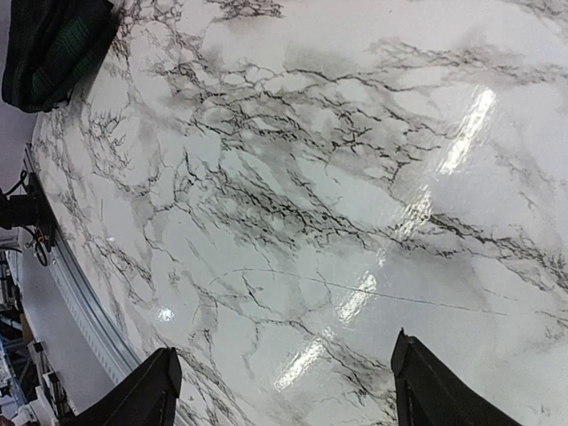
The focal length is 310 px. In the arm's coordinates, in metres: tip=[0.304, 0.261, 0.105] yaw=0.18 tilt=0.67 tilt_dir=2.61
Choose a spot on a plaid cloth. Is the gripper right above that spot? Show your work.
Plaid cloth: at (59, 40)
Spot straight below the gripper: (360, 290)
Error right in the image ~ -0.349 m
Error up in the image ~ 0.273 m
Image right, in the arm's axes = (cos(yaw), sin(yaw)) = (cos(0.18), sin(0.18)) = (0.984, 0.179)
Image up, in the arm's axes = (-sin(yaw), cos(yaw)) = (-0.179, 0.984)
Move = error right * image right + error up * image up = -0.349 * (0.984, 0.179) + 0.273 * (-0.179, 0.984) = (-0.392, 0.206) m
Target = tip + move = (0.304, 0.261) + (-0.392, 0.206) = (-0.088, 0.467) m
Distance to move = sqrt((-0.392)**2 + 0.206**2) = 0.443 m
Lined up (within 0.02 m)? 0.443 >= 0.02, so no
